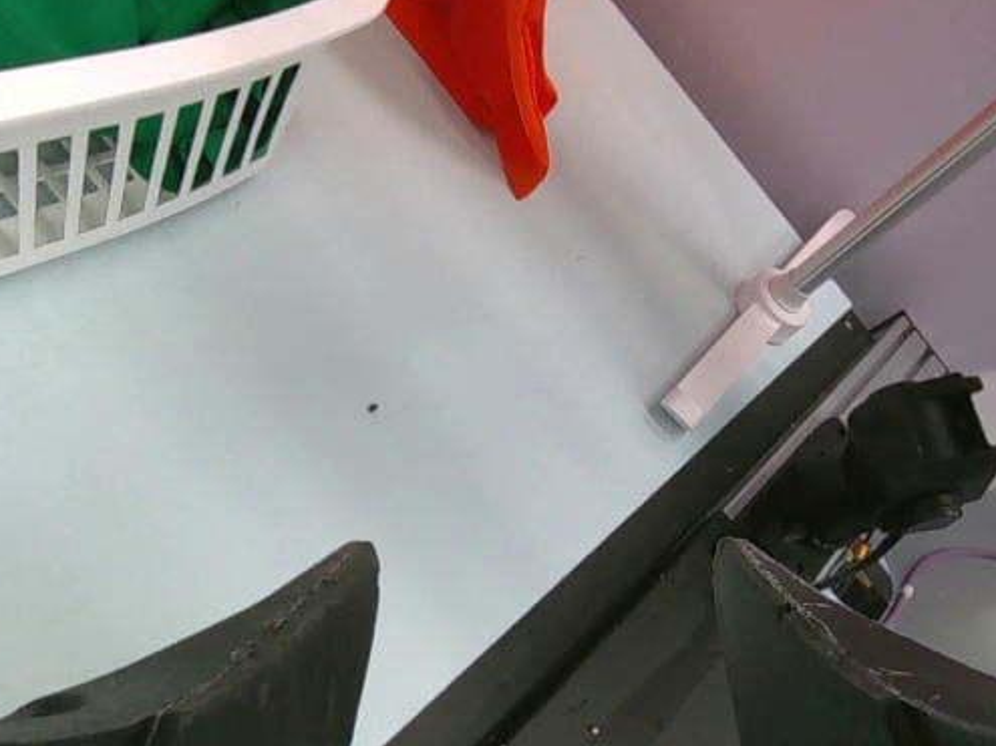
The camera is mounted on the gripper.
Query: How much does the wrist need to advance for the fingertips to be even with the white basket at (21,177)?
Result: 19.4 cm
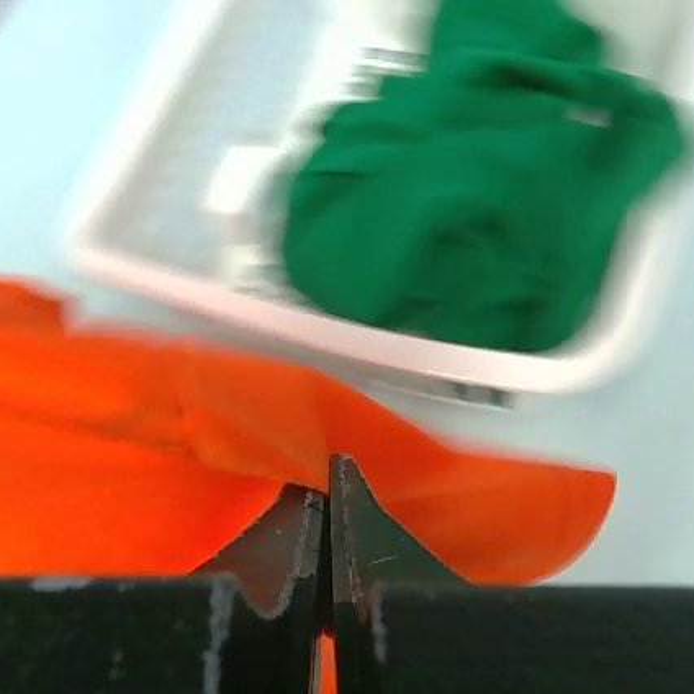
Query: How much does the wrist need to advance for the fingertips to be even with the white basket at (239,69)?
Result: 39.9 cm
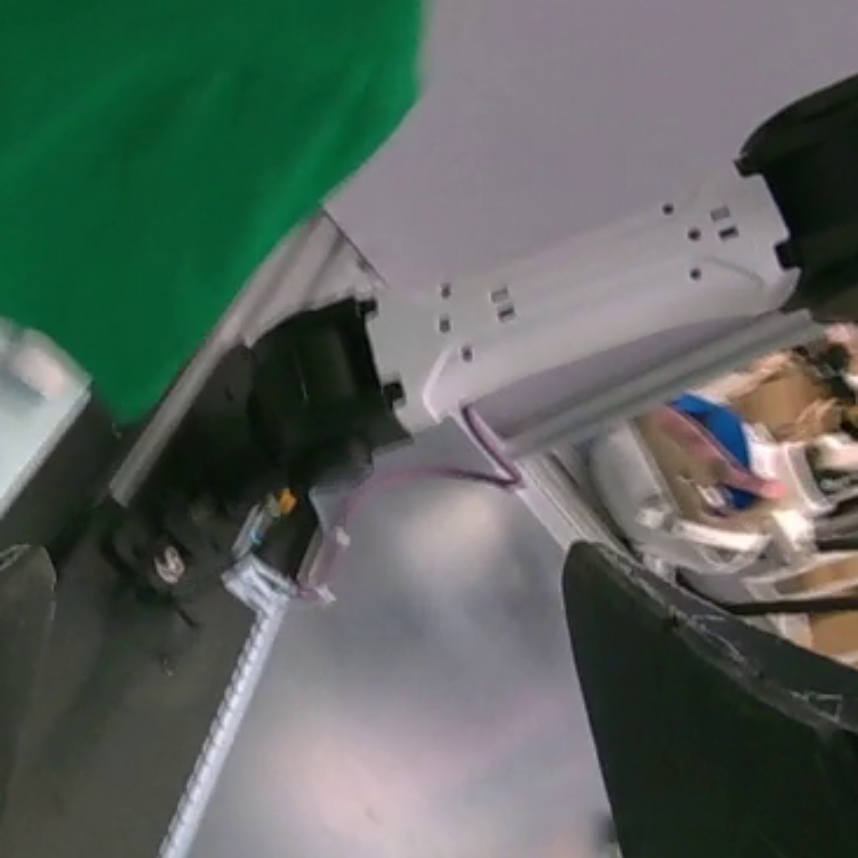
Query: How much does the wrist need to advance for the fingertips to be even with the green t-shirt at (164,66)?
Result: 20.0 cm
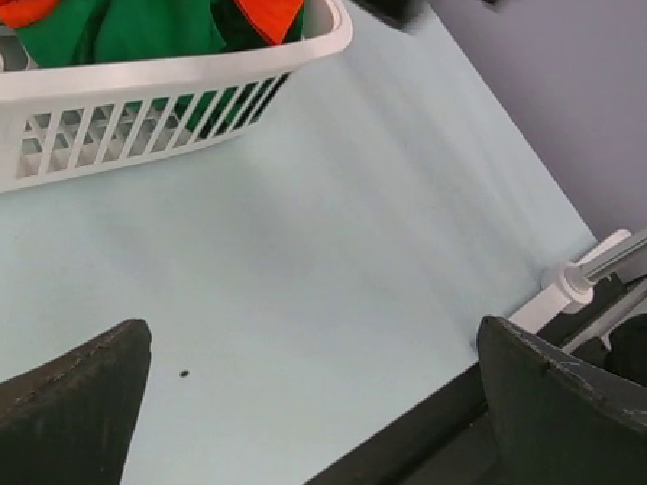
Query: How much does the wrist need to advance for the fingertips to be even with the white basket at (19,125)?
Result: 18.2 cm
